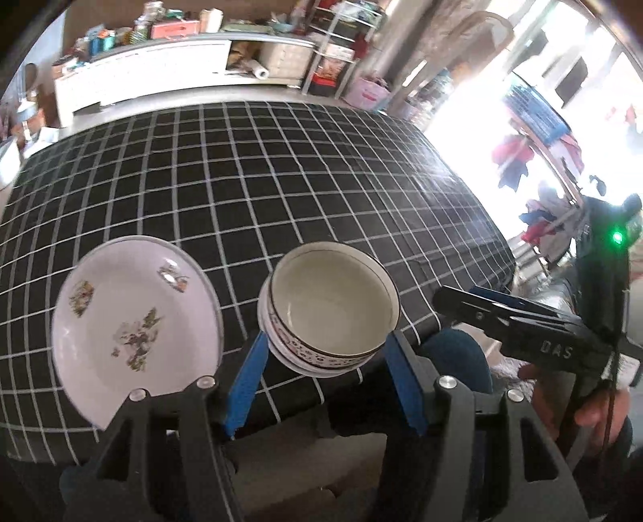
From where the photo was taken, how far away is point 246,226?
25.8cm

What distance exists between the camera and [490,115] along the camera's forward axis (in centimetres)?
122.0

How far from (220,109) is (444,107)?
209.7 cm

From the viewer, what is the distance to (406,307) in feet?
0.925

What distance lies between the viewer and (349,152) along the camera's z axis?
411mm

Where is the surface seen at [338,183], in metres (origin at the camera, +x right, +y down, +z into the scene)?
(0.020, -0.127, 0.351)

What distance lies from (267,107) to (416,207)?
1.136ft

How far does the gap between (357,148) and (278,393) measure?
1.394 ft

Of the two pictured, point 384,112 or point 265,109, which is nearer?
point 265,109

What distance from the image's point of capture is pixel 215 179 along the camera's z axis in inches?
10.79

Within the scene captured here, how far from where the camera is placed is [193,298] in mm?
175

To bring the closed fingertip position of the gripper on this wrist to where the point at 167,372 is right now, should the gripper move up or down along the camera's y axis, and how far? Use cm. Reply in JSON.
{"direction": "down", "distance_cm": 4.1}

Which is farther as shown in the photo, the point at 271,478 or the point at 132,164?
the point at 271,478

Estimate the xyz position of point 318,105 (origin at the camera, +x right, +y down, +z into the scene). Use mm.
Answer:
(-14, -379, 482)

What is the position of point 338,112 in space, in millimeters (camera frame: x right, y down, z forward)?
(34, -371, 498)

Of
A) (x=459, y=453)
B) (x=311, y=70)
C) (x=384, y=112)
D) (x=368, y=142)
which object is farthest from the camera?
(x=384, y=112)

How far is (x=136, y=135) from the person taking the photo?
263 millimetres

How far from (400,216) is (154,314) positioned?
1.143 ft

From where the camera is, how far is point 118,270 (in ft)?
0.519

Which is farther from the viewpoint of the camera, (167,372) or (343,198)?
(343,198)

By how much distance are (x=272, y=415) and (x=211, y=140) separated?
365mm

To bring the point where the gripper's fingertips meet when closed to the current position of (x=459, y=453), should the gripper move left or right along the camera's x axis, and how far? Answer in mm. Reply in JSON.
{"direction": "right", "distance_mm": 35}

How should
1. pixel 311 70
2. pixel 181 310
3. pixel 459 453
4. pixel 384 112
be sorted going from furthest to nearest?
pixel 384 112 > pixel 311 70 > pixel 181 310 > pixel 459 453

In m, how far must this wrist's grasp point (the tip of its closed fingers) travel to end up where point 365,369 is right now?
0.130

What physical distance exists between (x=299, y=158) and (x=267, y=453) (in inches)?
25.28

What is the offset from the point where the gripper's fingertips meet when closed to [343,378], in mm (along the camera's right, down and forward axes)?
(18, 70, 87)

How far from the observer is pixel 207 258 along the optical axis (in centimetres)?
22.3
